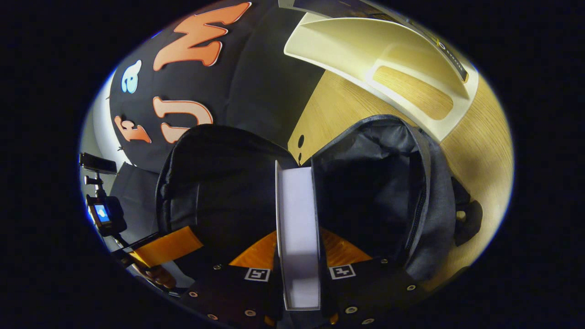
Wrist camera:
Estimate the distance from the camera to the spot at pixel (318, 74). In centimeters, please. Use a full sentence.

The distance between the camera and the spot at pixel (318, 74) comes out to 43.8 cm.

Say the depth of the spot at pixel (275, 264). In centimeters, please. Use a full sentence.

The distance from the camera to the spot at pixel (275, 264) is 8.1 cm.

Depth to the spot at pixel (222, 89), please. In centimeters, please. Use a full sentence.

The z-distance from the camera to the spot at pixel (222, 89) is 41.9 cm.

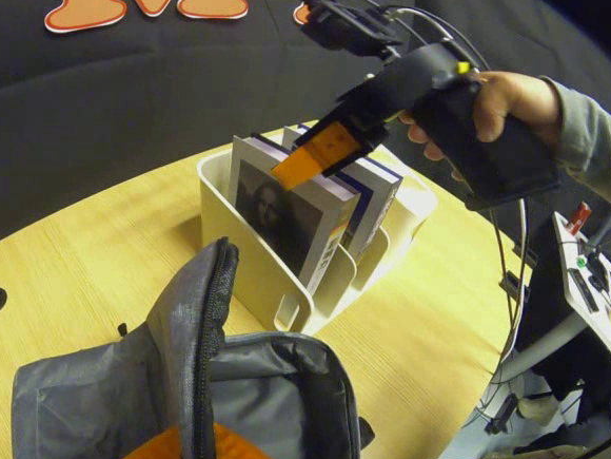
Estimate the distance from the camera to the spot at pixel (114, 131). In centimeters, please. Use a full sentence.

The distance between the camera and the spot at pixel (114, 131) comes out to 52.7 cm.

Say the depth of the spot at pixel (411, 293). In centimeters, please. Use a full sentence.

The distance from the camera to the spot at pixel (411, 293) is 58.3 cm.

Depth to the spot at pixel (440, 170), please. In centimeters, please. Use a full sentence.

The z-distance from the camera to the spot at pixel (440, 170) is 119.4 cm.

